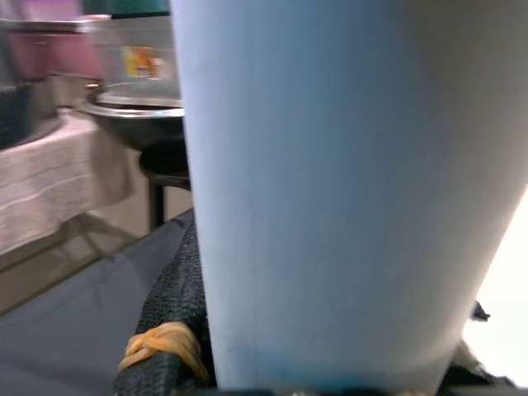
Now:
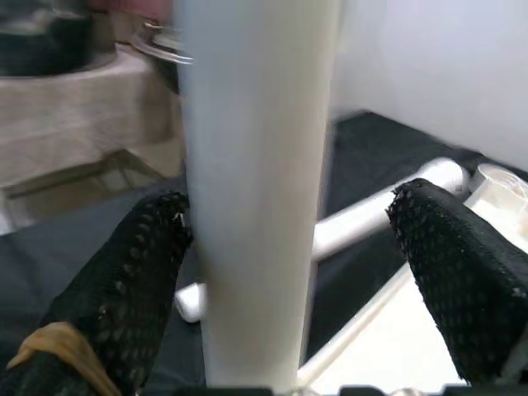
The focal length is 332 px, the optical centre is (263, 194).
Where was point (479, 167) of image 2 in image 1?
hidden
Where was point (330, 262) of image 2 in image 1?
hidden
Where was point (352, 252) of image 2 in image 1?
hidden
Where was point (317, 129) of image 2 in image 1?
moved
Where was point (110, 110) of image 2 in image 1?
[62, 176]
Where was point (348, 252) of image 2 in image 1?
hidden
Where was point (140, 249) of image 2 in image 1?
on the gripper
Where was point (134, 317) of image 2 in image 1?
on the gripper
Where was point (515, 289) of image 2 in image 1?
on the gripper
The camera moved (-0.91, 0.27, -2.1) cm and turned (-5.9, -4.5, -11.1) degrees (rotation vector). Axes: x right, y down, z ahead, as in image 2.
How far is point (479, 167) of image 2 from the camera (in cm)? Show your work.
Match in image 1: hidden, so can't triangulate
Depth ≈ 49.8 cm
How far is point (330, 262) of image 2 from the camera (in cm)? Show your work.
Match in image 1: hidden, so can't triangulate
Depth ≈ 34.1 cm
